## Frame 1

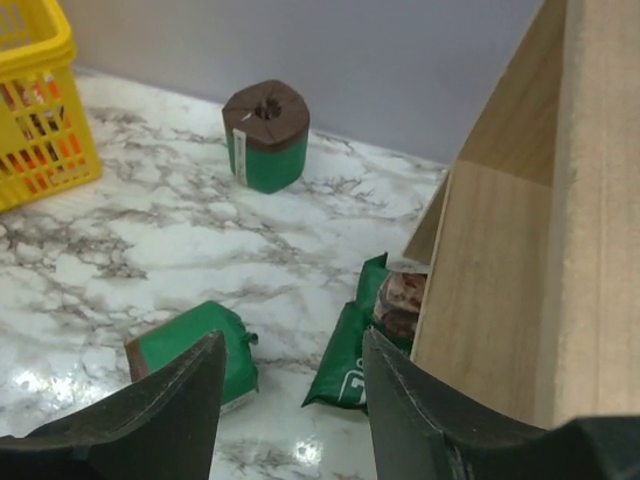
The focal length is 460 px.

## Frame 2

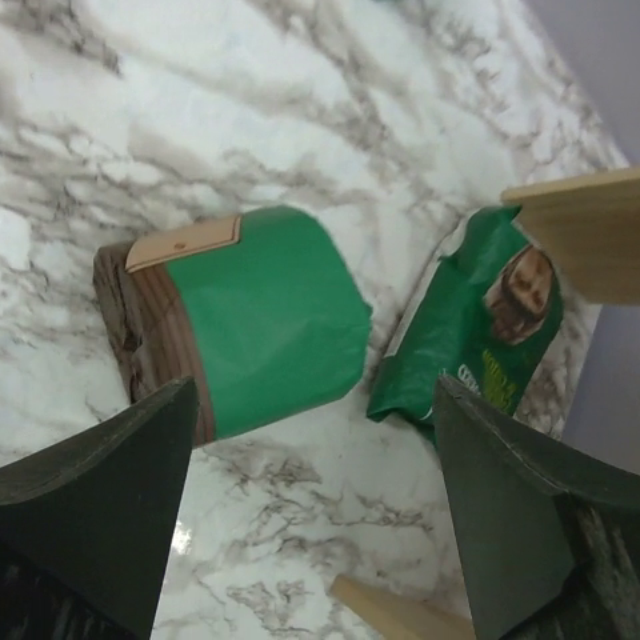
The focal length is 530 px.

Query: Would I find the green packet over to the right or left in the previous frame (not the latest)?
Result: left
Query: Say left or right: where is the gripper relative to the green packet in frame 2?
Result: left
